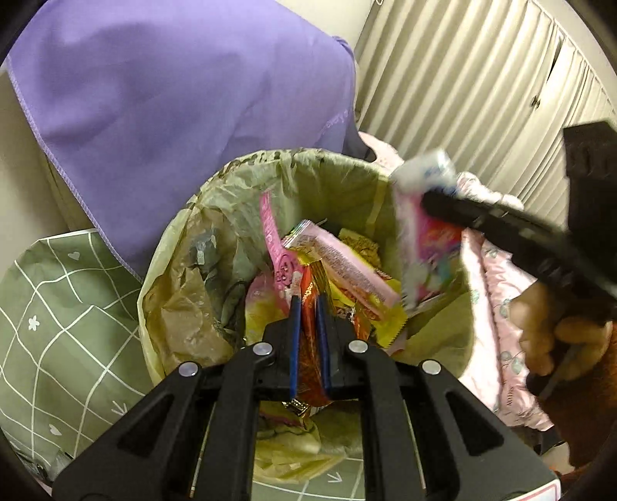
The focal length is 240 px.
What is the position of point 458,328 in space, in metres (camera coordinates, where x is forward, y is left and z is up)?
(0.135, -0.107, -0.056)

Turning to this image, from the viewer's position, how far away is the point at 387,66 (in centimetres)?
129.0

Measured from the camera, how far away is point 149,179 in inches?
5.66

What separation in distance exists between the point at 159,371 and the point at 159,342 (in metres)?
0.015

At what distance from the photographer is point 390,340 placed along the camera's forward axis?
16.2 cm

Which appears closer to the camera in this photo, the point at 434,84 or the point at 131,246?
the point at 131,246

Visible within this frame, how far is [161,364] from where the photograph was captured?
0.091 m

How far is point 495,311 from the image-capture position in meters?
0.678

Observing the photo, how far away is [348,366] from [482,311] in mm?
915

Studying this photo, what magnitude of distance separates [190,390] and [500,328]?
0.978 m

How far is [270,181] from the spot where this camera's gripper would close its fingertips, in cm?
9.5

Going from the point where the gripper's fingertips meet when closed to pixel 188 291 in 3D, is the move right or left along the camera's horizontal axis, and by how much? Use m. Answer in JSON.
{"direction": "left", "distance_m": 0.060}

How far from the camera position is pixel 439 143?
1.527 meters

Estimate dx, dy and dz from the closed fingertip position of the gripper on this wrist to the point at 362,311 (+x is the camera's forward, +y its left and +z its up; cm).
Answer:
(3.9, -4.2, -1.2)

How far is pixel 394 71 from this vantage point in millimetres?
1297

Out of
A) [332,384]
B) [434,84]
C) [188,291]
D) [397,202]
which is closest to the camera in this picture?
[332,384]

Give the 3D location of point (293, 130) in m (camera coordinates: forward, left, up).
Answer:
(0.297, 0.018, 0.163)

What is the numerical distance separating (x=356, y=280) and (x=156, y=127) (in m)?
0.188

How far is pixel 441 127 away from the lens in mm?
1444

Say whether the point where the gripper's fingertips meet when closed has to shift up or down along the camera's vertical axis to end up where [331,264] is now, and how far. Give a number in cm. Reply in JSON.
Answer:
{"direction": "up", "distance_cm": 2.3}

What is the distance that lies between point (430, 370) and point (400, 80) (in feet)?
6.304

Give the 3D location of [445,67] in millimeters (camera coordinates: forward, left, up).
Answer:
(1129, -1030, 1336)

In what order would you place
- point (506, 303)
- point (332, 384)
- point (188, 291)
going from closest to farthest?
point (332, 384), point (188, 291), point (506, 303)

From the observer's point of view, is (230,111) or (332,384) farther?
(230,111)

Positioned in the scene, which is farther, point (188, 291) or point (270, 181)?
point (270, 181)

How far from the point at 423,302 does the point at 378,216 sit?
92 mm

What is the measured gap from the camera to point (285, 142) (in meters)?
0.282
